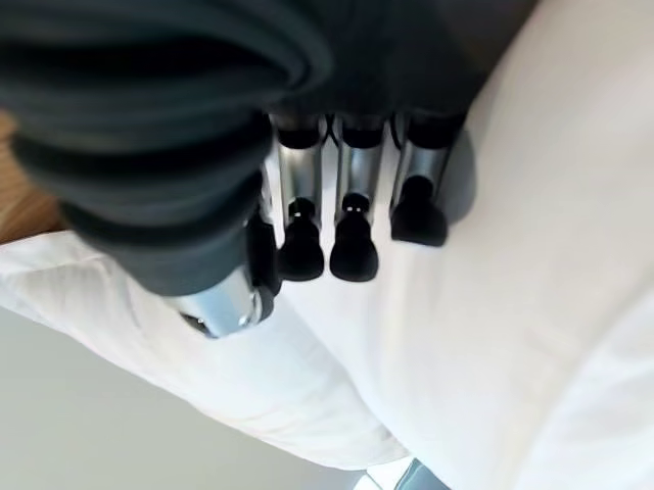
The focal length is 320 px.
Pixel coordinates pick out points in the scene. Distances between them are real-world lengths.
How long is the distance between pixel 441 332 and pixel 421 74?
0.400 feet

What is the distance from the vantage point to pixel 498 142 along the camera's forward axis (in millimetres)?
108

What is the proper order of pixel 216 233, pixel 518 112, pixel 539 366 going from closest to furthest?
pixel 216 233 → pixel 518 112 → pixel 539 366

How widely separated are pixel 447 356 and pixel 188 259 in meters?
0.147

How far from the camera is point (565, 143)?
0.098 m

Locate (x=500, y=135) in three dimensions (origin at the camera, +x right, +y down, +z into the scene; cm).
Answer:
(6.2, -4.1, 10.6)

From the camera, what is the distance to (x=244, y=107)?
0.060 m

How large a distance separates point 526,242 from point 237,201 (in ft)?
0.353

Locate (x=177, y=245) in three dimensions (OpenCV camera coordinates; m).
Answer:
(-0.029, -0.003, 0.069)

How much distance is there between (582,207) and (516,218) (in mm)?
19

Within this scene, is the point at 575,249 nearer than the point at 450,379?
Yes

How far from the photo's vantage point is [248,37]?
0.159 feet

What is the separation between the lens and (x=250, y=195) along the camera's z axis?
0.073 metres

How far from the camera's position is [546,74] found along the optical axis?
0.092m

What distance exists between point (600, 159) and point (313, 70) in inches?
3.66

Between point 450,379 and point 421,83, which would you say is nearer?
point 421,83

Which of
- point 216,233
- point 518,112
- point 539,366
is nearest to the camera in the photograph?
point 216,233

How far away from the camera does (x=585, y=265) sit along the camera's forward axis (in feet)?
0.370

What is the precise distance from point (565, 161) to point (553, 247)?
31 mm

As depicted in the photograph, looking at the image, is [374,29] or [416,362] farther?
[416,362]

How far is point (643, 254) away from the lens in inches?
4.02

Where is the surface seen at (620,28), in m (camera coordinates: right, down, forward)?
(0.079, -0.060, 0.080)

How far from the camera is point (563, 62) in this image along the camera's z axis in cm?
8.9
